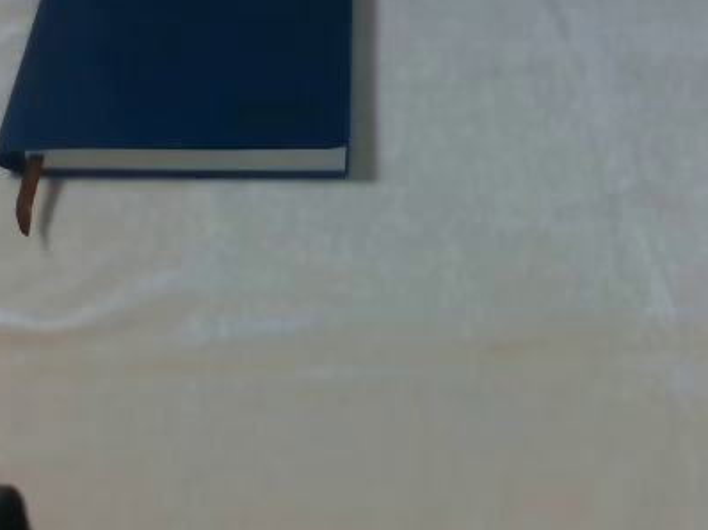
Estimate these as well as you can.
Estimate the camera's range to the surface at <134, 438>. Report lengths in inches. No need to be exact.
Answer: Somewhere near 16 inches.
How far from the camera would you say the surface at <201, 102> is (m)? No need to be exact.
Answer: It's about 0.50 metres away.
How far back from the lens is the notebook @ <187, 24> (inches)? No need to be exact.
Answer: 21 inches, roughly.
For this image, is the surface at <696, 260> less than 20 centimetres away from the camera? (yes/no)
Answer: no
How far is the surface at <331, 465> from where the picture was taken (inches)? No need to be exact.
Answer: I'd say 16 inches.
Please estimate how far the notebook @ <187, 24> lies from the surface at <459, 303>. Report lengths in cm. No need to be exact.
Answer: About 20 centimetres apart.
